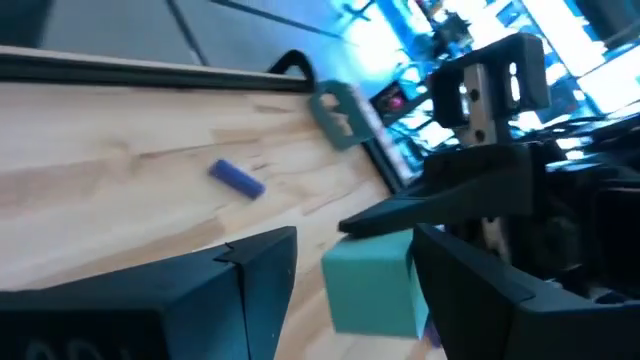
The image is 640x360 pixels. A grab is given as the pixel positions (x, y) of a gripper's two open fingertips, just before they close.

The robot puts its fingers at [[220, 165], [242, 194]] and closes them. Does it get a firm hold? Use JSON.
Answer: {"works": false, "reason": "finger_hits_object"}

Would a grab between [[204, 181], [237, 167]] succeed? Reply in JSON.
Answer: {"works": true}

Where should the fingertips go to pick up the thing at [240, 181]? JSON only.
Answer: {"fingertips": [[213, 158], [259, 201]]}

